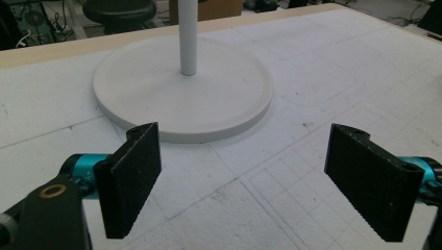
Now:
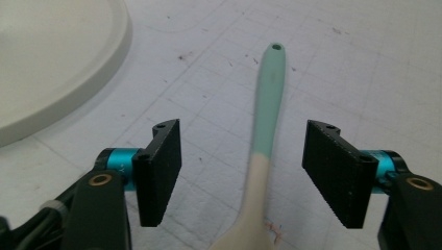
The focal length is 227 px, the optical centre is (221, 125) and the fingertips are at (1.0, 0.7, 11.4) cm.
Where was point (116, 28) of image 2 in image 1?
[265, 93]
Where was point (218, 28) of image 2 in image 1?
[333, 112]
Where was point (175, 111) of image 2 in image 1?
[298, 161]
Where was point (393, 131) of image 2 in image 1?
out of view
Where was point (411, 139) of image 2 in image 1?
out of view
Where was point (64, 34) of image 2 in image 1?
[232, 87]
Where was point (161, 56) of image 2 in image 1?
[290, 119]
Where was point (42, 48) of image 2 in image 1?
[218, 92]
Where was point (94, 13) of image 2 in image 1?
[251, 78]
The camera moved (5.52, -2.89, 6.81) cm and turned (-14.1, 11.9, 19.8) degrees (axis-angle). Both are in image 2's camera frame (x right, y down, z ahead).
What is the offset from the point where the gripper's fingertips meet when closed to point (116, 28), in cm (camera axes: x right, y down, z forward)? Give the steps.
In image 1: (265, 93)
Lens distortion: small
Corrected for the turn = (265, 93) rotated by (14.1, -11.9, -19.8) degrees = (195, 29)
Shift in x = 195 - 116 = 79 px
Pixels from centre = 195 - 221 = -26 px
Depth = (focal length · move right - pixels from centre · move ahead) / shift = (227 · 5.52 - (-26) · 6.81) / 79 = (1253.04 - (-177.06)) / 79 = 1430.1 / 79 = 18.1 cm
Right of the camera = (x - centre x) · depth / focal length = (116 - 221) · 18.1 / 227 = -8.4 cm
Down from the camera = (y - centre y) · depth / focal length = (28 - 125) · 18.1 / 227 = -7.7 cm
Offset = (right, down, depth) - fingertips = (-8.4, -7.7, 18.1) - (1.0, 0.7, 11.4) = (-9.4, -8.4, 6.7) cm
Would closing now pinch that exact spot? no
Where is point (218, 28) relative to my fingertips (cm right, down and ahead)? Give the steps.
In image 1: (333, 112)
Lens distortion: small
Corrected for the turn = (333, 112) rotated by (14.1, -11.9, -19.8) degrees = (265, 28)
Shift in x = 265 - 218 = 47 px
Pixels from centre = 265 - 221 = 44 px
Depth = (focal length · move right - pixels from centre · move ahead) / shift = (227 · 5.52 - 44 · 6.81) / 47 = (1253.04 - 299.64) / 47 = 953.4 / 47 = 20.3 cm
Right of the camera = (x - centre x) · depth / focal length = (218 - 221) · 20.3 / 227 = -0.3 cm
Down from the camera = (y - centre y) · depth / focal length = (28 - 125) · 20.3 / 227 = -8.7 cm
Offset = (right, down, depth) - fingertips = (-0.3, -8.7, 20.3) - (1.0, 0.7, 11.4) = (-1.3, -9.4, 8.9) cm
Would closing now pinch that exact spot? no
